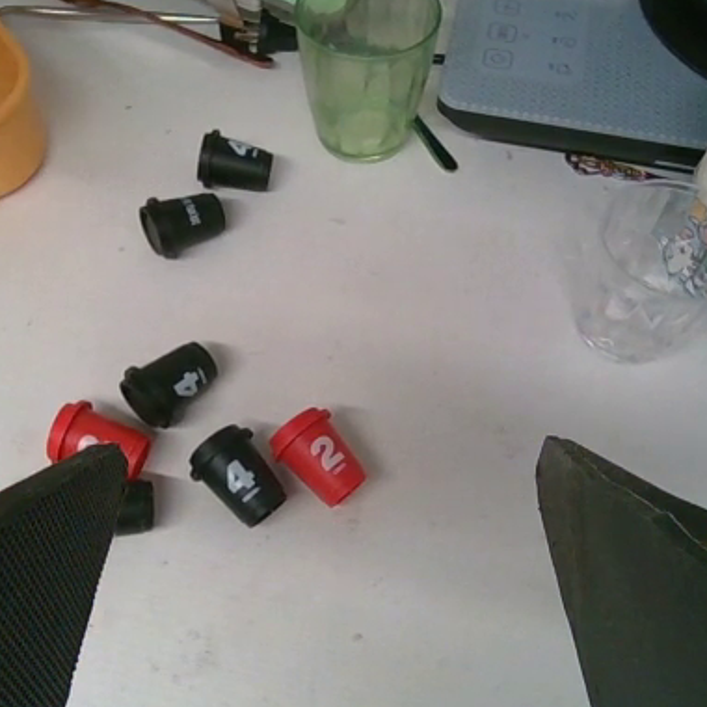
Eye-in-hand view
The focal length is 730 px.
Seen from the wrist camera, the green cup located at 369,21 is offset from the fingertips by 1.1 in right.
The axial distance from the jaws to the green cup located at 369,21 is 14.7 in.
